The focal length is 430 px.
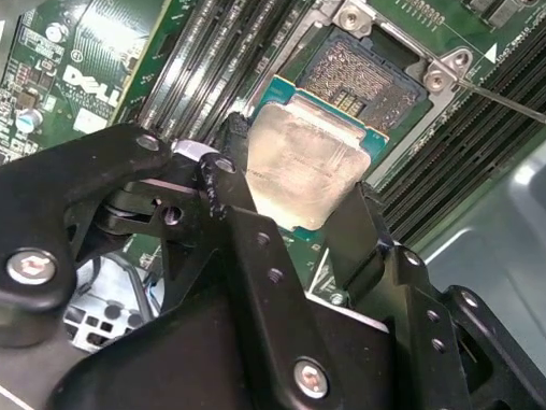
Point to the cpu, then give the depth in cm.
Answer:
(304,161), 14.4 cm

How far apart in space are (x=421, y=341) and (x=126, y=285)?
0.759ft

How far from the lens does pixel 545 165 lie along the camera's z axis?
0.202m

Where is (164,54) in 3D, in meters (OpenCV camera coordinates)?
(-0.043, -0.060, 0.168)

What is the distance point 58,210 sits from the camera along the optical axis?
0.072 m

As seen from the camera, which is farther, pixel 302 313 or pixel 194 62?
pixel 194 62

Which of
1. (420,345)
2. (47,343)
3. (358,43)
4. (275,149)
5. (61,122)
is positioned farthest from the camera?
(61,122)

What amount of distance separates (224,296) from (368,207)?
0.078 metres

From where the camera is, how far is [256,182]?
0.493ft

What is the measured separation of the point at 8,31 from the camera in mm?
166

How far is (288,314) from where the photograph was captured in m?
0.072

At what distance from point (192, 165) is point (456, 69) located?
127 millimetres

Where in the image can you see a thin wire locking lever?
(533,116)

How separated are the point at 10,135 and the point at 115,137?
0.440 feet

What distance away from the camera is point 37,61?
0.180m

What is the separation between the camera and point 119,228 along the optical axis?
0.100 meters

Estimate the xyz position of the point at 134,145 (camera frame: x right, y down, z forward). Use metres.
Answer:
(-0.033, -0.014, 0.102)

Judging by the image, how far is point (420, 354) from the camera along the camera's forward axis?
0.266 feet

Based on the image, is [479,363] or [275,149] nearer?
[479,363]
